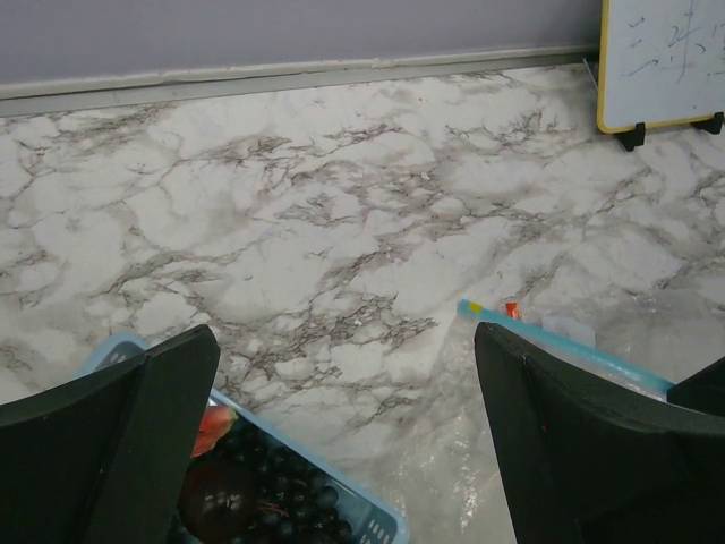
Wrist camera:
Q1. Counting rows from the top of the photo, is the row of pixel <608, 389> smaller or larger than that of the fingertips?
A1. larger

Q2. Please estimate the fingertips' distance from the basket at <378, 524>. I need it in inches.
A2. 12.2

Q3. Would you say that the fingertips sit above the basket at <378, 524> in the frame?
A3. yes

